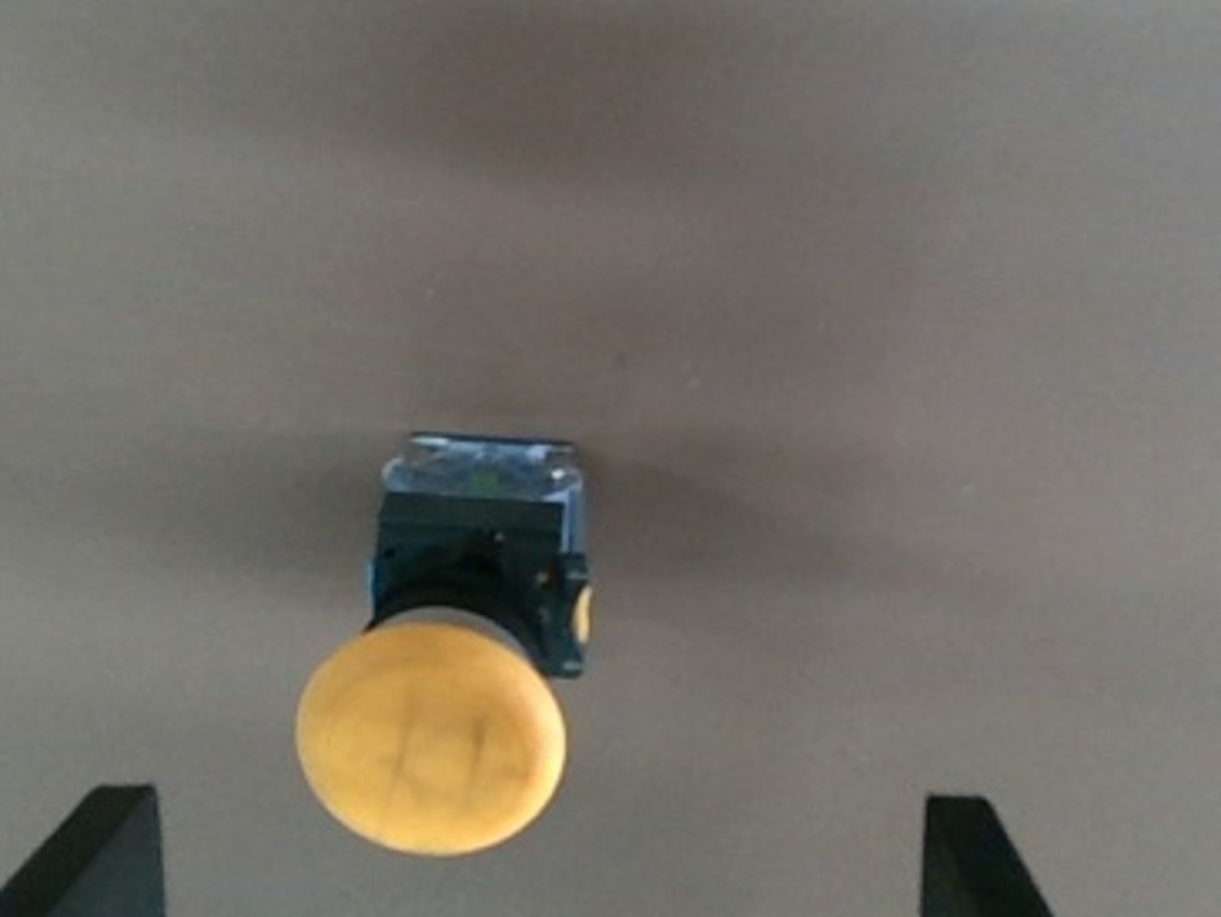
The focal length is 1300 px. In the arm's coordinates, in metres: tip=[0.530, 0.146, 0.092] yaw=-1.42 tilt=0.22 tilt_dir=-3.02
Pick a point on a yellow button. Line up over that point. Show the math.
Yellow button: pixel (426, 721)
Where the gripper would land: (565, 709)
Gap right in the image ≈ -0.019 m
Gap up in the image ≈ 0.001 m
Image right, in the arm's axes = (cos(yaw), sin(yaw)) = (cos(-1.42), sin(-1.42)) = (0.150, -0.989)
Image up, in the arm's axes = (-sin(yaw), cos(yaw)) = (0.989, 0.150)
Move = gap right × image right + gap up × image up = -0.019 × (0.150, -0.989) + 0.001 × (0.989, 0.150) = (-0.002, 0.019) m
Goal = tip + move = (0.530, 0.146) + (-0.002, 0.019) = (0.528, 0.165) m
Distance to move = √((-0.002)² + 0.019²) = 0.019 m
Lined up to begin with (within 0.02 m)? 0.019 < 0.02, so yes
